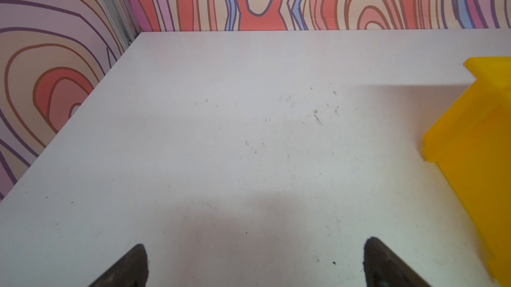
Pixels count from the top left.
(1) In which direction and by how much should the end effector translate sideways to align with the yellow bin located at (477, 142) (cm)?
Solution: Right: 17.2 centimetres.
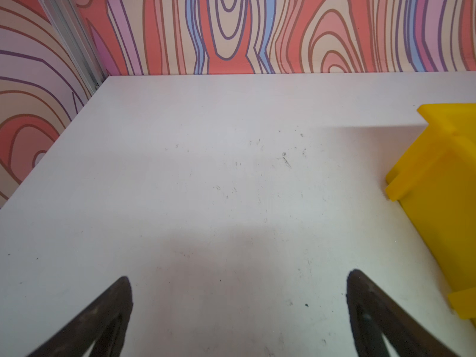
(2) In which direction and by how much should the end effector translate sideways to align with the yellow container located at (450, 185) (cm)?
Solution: Right: 16.2 centimetres.
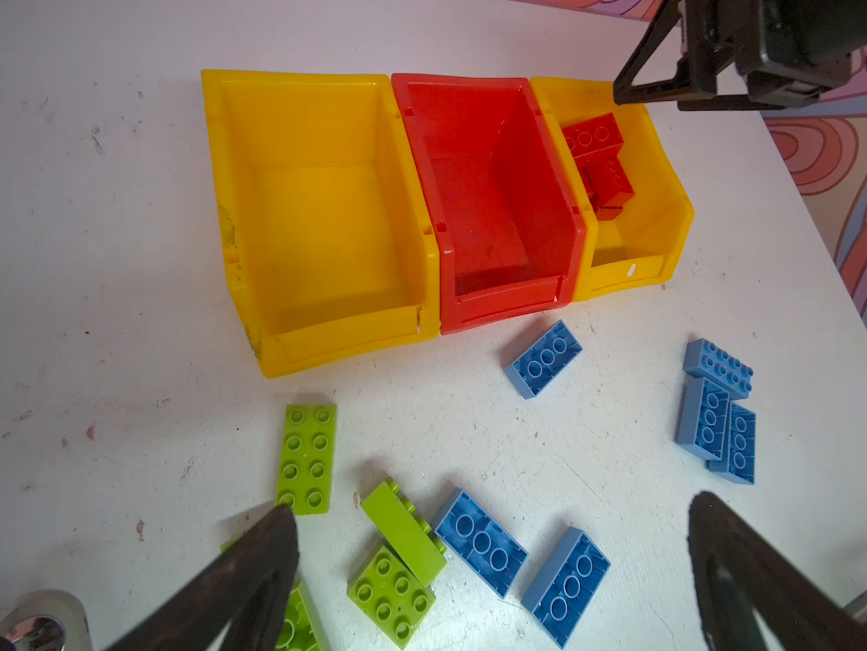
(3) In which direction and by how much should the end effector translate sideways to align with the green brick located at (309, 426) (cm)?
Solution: Left: 10.7 centimetres.
